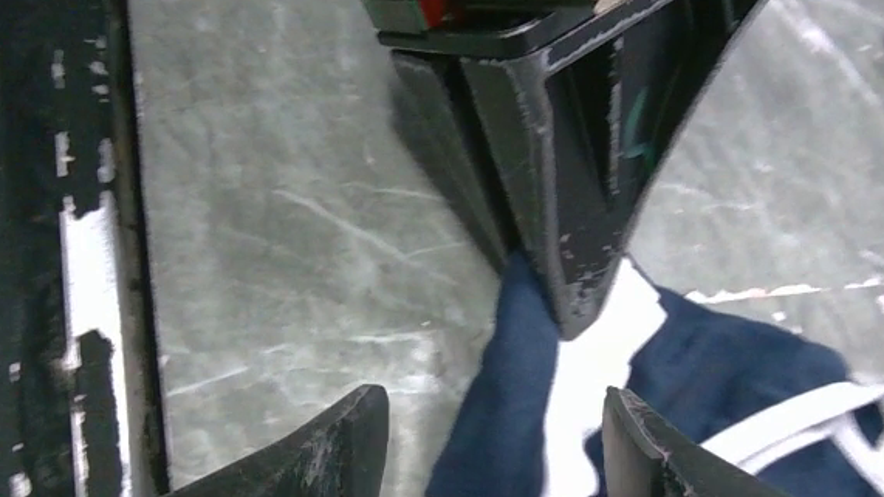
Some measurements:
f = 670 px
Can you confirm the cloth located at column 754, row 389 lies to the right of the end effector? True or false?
true
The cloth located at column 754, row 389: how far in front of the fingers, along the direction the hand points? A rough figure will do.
~3 centimeters
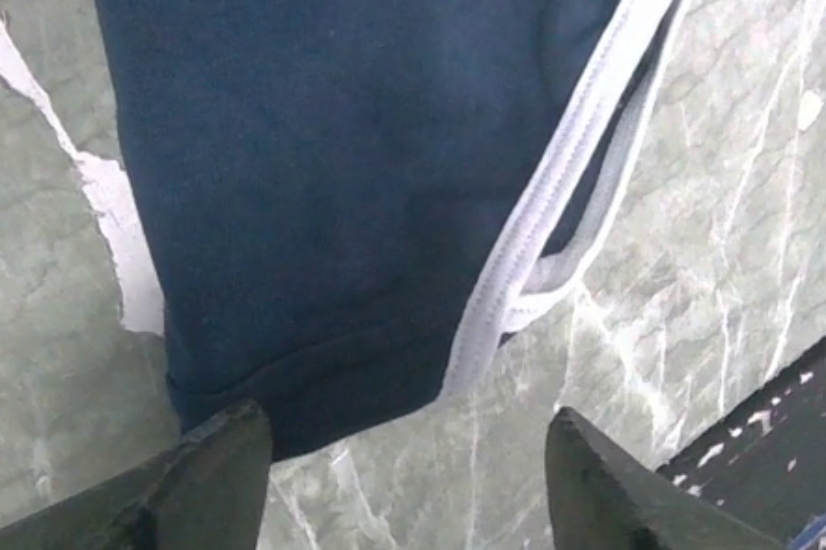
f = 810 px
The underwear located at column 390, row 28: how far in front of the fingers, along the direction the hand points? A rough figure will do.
~5 centimeters
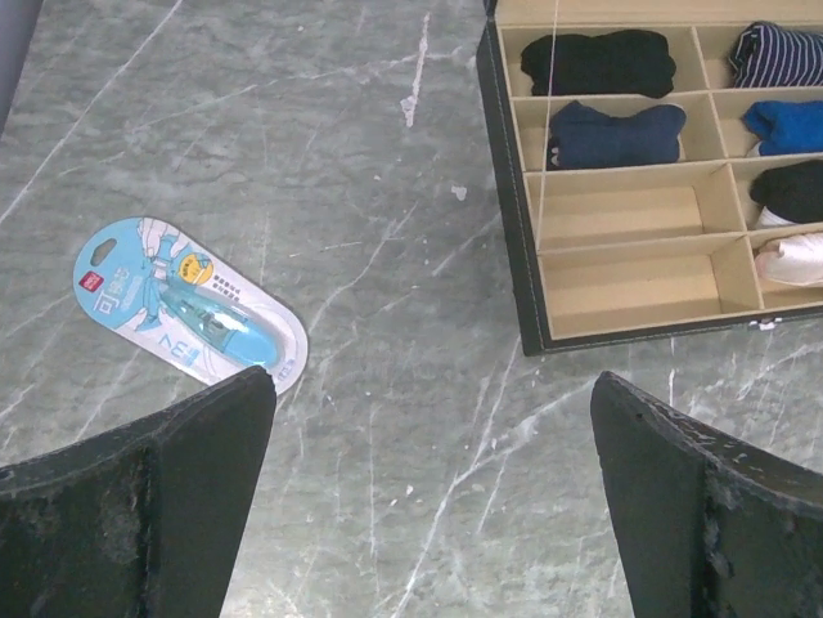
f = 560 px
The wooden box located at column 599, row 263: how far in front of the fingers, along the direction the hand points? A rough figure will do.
~22 centimeters
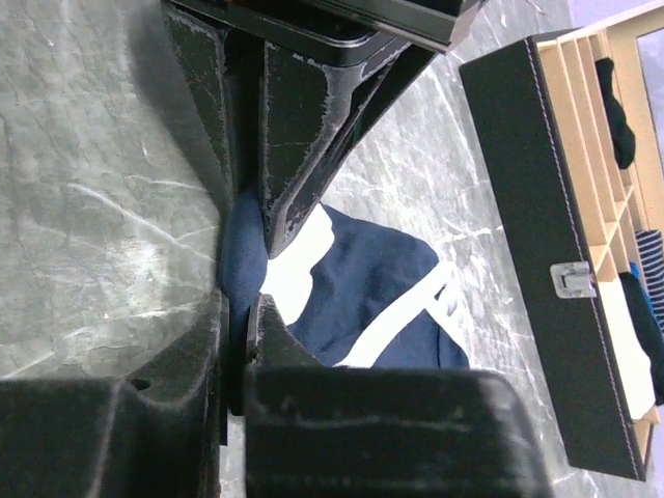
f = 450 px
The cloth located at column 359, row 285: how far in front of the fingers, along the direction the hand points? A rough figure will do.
~3 centimeters
